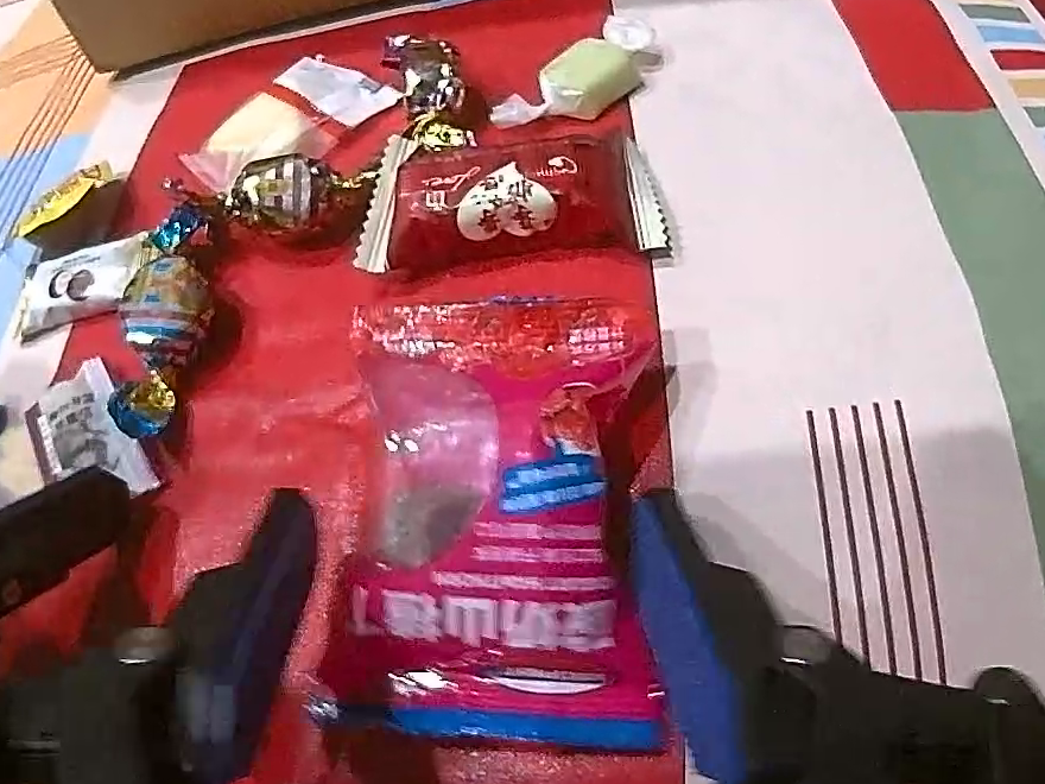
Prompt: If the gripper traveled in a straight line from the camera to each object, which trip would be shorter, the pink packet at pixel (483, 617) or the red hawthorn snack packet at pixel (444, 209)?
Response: the pink packet

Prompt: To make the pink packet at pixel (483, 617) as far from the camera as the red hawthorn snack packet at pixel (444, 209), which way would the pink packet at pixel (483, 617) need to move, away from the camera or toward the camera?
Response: away from the camera

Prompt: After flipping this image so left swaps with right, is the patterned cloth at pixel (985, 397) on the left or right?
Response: left

